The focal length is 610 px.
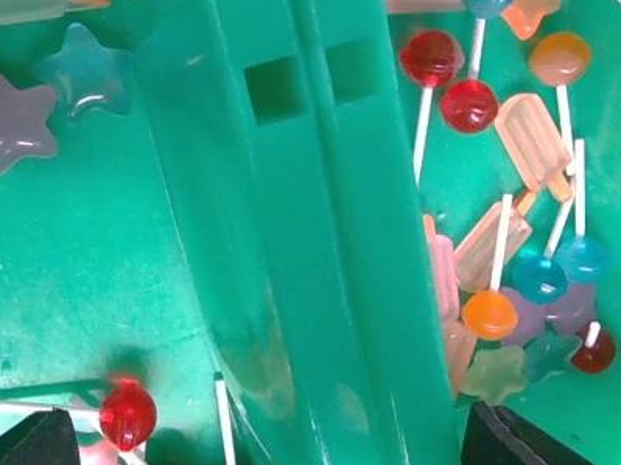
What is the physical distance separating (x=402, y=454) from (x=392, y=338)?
0.059ft

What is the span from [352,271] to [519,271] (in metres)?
0.126

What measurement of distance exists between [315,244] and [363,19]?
0.092 ft

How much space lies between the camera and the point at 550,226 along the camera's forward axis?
0.193 metres

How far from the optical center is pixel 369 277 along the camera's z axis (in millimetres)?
81

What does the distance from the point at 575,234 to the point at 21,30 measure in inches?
6.63

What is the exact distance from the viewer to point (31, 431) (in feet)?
0.257

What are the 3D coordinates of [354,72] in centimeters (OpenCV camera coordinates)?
(0.5, -1.9, 7.3)

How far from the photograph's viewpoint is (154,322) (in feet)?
0.505

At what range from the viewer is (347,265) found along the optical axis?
8.0cm

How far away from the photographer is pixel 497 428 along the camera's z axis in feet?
0.277

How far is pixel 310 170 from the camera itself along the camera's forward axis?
0.247ft

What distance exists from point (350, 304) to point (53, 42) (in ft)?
0.302

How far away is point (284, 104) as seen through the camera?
7.3cm

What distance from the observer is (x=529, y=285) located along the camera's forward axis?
0.193 meters

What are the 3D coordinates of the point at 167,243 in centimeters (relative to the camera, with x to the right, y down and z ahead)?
(-3.5, 0.3, 14.9)

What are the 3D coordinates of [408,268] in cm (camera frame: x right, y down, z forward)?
(1.3, 0.5, 8.2)

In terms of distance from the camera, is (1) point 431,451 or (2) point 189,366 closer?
(1) point 431,451

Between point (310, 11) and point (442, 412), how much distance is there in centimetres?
5.8
